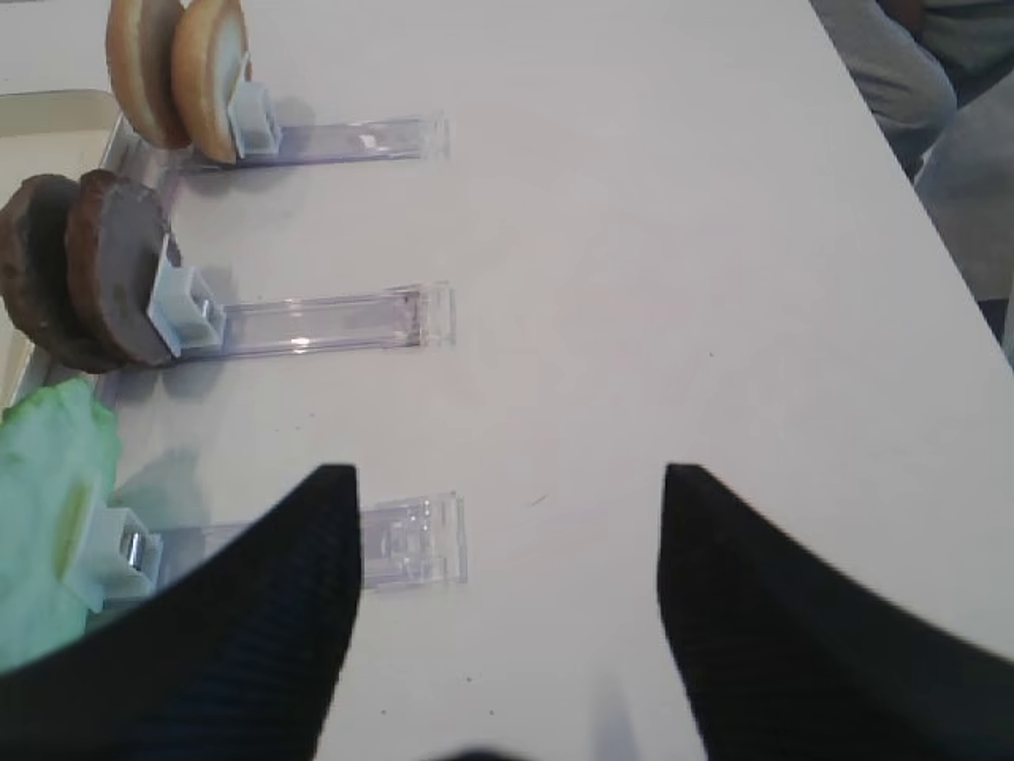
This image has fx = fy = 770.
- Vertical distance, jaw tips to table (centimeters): 20.2
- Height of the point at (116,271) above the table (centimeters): 7.1
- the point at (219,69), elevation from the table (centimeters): 6.7
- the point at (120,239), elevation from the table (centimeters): 7.5
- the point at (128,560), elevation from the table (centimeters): 2.6
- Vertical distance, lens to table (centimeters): 31.5
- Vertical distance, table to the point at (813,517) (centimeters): 0.0
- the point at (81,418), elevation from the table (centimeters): 6.5
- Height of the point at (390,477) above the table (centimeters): 0.0
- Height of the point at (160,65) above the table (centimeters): 7.7
